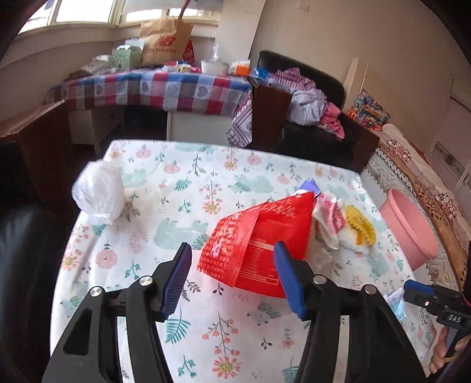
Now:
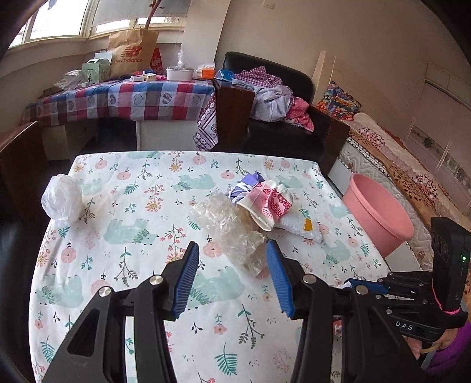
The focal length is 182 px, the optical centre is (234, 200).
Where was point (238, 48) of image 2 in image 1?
[272, 48]
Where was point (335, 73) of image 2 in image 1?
[366, 81]
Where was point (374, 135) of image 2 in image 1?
[401, 148]
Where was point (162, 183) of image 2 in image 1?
[218, 182]
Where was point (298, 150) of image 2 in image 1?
[328, 156]
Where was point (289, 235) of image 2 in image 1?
[343, 248]
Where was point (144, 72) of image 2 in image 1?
[178, 63]
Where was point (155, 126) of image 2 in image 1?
[188, 119]
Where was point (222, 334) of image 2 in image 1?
[290, 348]
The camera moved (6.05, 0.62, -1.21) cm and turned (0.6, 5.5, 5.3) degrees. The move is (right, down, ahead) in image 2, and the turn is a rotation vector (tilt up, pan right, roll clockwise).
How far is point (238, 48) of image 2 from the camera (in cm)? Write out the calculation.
Same point in image 1: (272, 48)
Lens distortion: too large to triangulate
Depth by eye ≈ 111.4 cm
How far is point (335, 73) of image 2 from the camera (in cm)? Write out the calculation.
Same point in image 1: (366, 81)
Lens distortion: too large to triangulate
Depth by eye ≈ 120.0 cm
